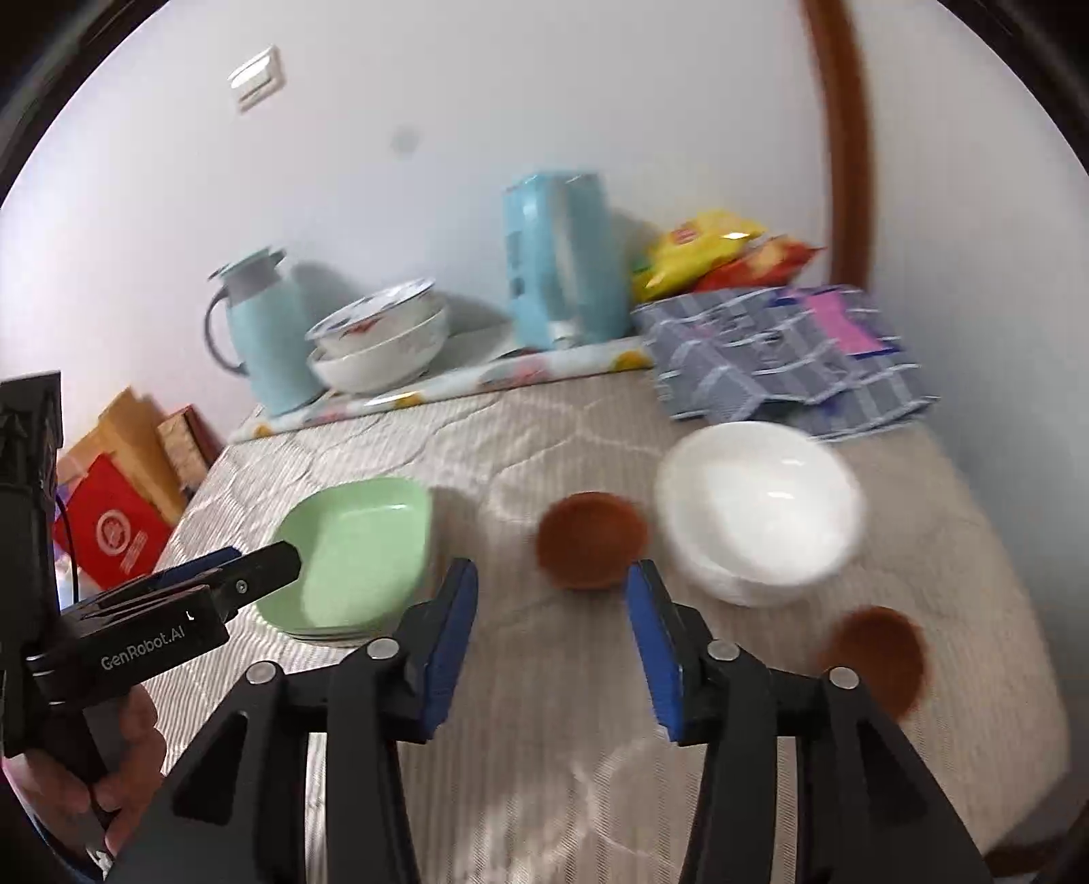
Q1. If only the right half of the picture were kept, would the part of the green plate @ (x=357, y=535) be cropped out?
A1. yes

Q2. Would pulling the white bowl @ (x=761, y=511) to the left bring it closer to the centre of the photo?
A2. yes

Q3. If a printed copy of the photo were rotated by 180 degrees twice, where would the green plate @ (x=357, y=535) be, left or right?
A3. left

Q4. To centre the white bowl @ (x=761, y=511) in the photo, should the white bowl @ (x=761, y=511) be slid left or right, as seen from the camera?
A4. left

